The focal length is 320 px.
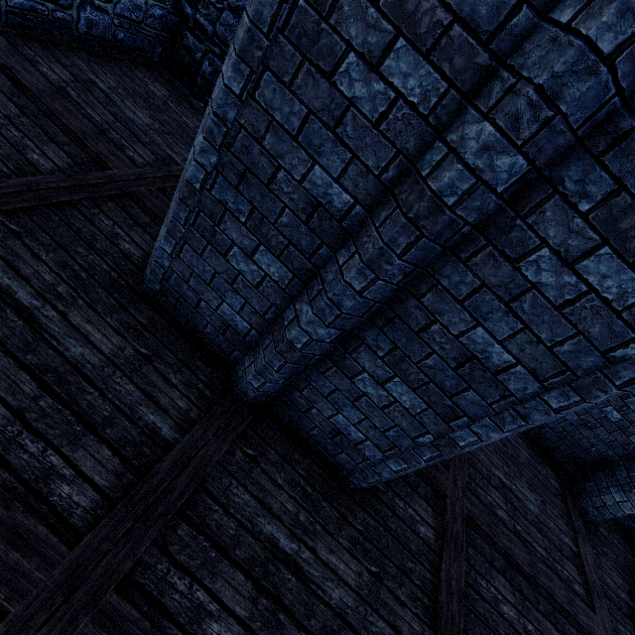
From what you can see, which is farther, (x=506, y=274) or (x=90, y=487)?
(x=90, y=487)

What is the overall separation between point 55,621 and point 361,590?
7.50 ft

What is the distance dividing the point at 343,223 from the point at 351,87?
752 millimetres

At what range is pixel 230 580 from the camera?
7.69ft

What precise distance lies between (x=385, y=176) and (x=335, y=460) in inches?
108

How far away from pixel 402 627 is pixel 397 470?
1.37 meters

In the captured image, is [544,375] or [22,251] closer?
[544,375]

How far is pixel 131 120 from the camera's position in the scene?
16.1 ft

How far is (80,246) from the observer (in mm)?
3191

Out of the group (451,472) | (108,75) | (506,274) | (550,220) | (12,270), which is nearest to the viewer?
(550,220)

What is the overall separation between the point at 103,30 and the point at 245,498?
769 centimetres

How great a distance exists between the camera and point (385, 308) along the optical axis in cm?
231

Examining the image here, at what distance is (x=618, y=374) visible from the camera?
1.89 metres

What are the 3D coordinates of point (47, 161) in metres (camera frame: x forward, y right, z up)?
(3.53, -3.01, 1.74)

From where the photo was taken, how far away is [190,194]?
2555 mm

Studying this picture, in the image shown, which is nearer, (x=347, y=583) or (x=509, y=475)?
(x=347, y=583)

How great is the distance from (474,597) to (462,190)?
171 inches

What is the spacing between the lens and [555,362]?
2.00m

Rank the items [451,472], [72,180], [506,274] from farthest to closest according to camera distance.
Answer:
1. [451,472]
2. [72,180]
3. [506,274]

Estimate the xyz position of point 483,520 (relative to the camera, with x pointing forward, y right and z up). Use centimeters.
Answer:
(430, 225, -275)

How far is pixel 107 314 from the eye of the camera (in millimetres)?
2955

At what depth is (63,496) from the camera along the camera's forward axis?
2.08m

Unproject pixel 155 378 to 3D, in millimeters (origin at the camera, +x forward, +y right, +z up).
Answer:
(2869, -1466, -551)
